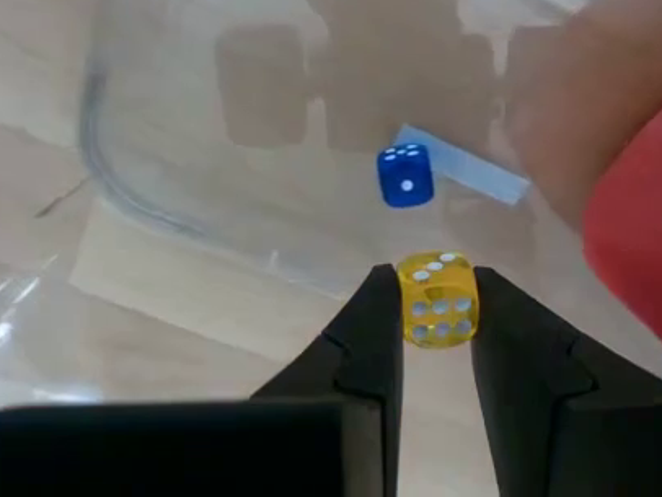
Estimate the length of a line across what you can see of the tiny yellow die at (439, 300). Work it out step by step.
Real size ≈ 1.8 cm
Endpoints: (434, 251), (444, 348)
Size in the image = √((444 − 434)² + (348 − 251)²) = 98 px
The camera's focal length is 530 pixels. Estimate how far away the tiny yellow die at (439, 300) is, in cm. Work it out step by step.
Distance from the camera = focal length × real size / size in the image = 530 × 1.8 / 98 = 9.7 cm
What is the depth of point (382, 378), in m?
0.063
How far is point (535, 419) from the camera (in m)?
0.069
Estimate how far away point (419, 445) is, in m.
0.199
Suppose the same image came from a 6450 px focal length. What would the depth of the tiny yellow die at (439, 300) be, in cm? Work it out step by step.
Distance from the camera = focal length × real size / size in the image = 6450 × 1.8 / 98 = 118.5 cm
